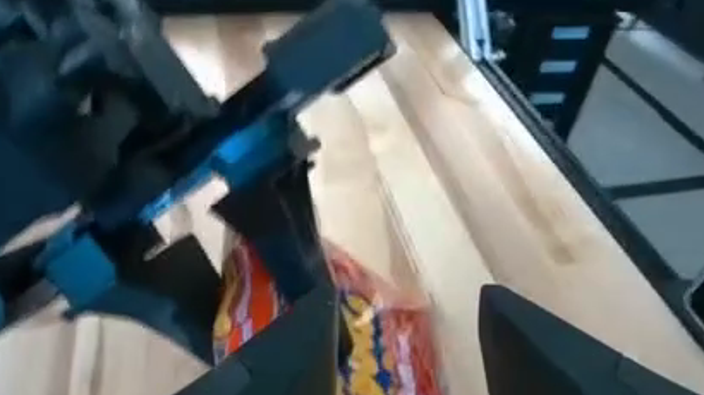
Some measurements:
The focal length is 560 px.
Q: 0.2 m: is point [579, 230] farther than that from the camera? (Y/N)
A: Y
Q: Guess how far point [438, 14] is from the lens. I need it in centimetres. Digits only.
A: 58.9
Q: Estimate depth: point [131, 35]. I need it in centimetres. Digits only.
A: 17.0
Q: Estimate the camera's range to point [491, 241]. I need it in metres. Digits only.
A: 0.341
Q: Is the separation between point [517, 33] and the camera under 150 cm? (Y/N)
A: Y
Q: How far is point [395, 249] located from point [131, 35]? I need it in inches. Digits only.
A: 7.9
